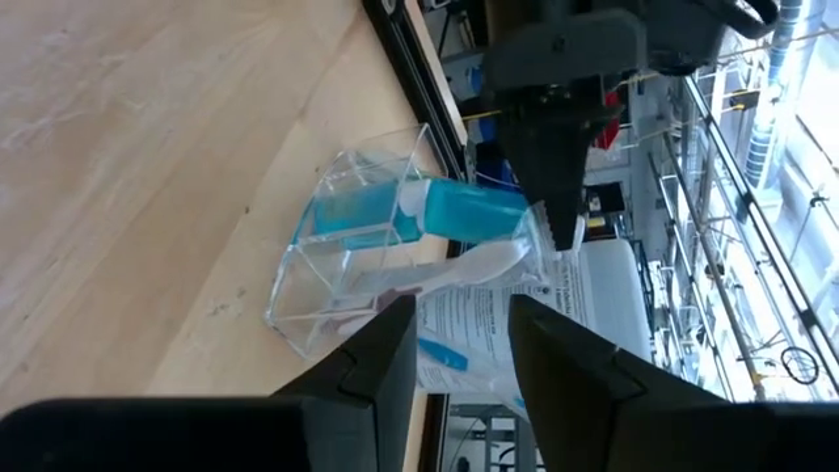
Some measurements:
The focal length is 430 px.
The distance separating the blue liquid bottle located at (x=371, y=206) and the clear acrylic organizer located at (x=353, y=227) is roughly 0.02 meters.
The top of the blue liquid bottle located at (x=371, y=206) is 0.08 meters above the table.
